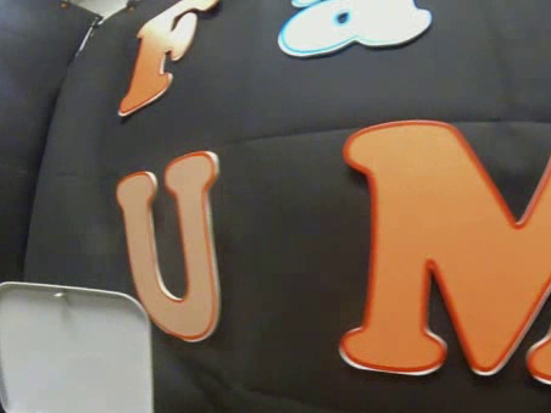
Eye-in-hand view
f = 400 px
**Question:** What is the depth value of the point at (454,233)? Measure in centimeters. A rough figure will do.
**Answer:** about 37 centimeters

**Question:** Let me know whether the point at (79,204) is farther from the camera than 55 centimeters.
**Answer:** yes

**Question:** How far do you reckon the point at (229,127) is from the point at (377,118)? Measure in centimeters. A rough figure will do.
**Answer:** about 23 centimeters

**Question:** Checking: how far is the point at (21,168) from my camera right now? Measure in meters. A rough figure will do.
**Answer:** about 0.75 meters

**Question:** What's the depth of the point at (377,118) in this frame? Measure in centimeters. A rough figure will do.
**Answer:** about 45 centimeters

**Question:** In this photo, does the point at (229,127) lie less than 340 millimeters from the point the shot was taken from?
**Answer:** no

